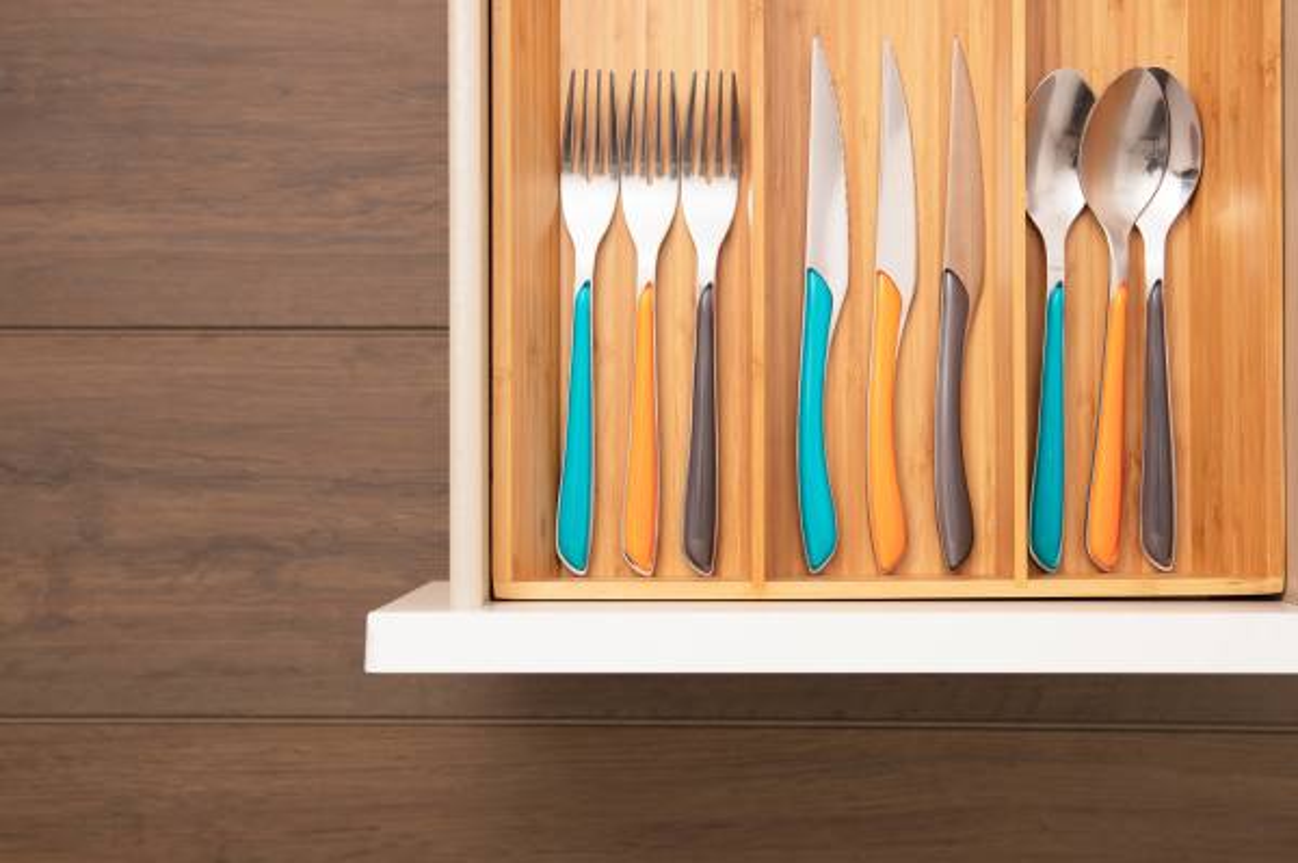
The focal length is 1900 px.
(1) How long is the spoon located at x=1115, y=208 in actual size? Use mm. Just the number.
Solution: 206
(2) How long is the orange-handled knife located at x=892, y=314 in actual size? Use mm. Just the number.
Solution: 219
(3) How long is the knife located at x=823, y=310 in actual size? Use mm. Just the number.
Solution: 223
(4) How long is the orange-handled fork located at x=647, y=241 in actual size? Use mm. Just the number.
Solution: 209
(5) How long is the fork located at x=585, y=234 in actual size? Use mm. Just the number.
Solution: 211
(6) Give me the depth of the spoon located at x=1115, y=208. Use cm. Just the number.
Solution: 78.9
